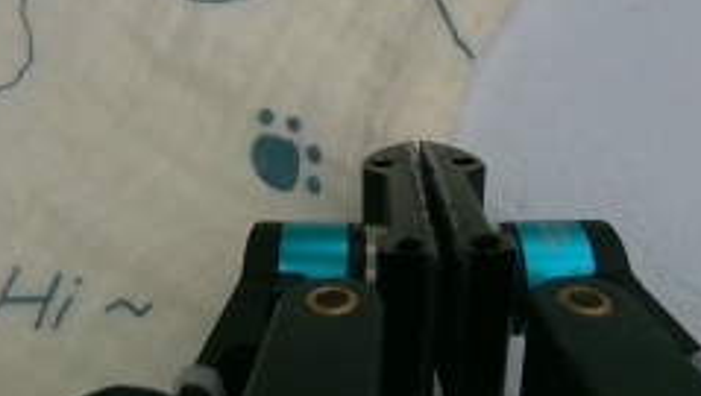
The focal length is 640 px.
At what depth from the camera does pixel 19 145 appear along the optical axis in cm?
12.2

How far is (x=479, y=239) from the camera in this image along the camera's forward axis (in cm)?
7.7

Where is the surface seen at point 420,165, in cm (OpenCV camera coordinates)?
(1.1, -0.5, 9.8)

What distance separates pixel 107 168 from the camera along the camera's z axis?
12.0 cm

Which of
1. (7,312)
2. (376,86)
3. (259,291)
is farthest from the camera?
(376,86)

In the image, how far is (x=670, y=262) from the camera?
113 mm

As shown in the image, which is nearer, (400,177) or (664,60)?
(400,177)

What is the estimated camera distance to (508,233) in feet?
0.25

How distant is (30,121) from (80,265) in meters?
0.03

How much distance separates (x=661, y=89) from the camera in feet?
0.42

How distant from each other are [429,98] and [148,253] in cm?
6.1

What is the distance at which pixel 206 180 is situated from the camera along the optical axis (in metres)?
0.12

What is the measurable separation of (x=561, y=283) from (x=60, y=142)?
0.315ft

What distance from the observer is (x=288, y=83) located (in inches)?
5.07

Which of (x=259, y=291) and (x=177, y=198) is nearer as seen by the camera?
(x=259, y=291)

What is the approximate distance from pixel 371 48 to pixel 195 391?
0.09 metres

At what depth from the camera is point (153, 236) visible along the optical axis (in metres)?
0.11

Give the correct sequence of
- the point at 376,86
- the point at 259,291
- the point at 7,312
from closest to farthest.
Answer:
the point at 259,291, the point at 7,312, the point at 376,86

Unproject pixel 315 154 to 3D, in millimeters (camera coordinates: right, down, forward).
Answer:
(-7, -8, 122)

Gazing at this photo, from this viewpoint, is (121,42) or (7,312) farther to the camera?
(121,42)

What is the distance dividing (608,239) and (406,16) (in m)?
0.07

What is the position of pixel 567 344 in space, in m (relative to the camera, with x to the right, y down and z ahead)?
(0.021, 0.014, 0.063)

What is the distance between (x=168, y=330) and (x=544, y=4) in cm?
10.2
